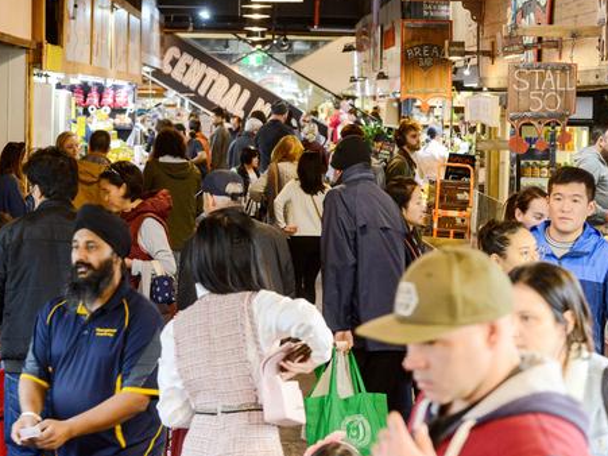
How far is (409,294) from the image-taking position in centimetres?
229

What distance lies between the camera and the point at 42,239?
561 cm

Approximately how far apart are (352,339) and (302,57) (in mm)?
35828

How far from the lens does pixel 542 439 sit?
2.21 meters

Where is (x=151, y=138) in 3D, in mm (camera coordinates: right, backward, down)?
(-3134, -26309, -1845)

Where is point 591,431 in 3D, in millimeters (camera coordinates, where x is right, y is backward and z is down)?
(752, -3385, 532)

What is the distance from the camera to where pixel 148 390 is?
15.2ft

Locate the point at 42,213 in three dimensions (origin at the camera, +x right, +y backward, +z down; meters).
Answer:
(-1.17, -5.68, -0.06)

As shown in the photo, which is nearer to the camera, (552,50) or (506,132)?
(552,50)

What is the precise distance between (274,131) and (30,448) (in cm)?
912

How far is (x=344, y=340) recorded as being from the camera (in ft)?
20.8

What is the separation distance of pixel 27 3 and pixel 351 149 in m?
6.62

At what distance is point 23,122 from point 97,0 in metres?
5.16

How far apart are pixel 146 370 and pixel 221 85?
25577mm

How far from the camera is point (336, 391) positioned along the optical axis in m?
5.39

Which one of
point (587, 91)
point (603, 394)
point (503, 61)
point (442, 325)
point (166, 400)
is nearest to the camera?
point (442, 325)

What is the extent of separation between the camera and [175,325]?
4.12 metres

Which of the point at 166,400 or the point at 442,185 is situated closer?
the point at 166,400

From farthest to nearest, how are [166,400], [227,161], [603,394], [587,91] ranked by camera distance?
[227,161]
[587,91]
[166,400]
[603,394]

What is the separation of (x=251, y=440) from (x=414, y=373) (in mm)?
1745

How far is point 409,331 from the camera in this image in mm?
2235

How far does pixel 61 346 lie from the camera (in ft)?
15.3

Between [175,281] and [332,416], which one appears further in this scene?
[175,281]
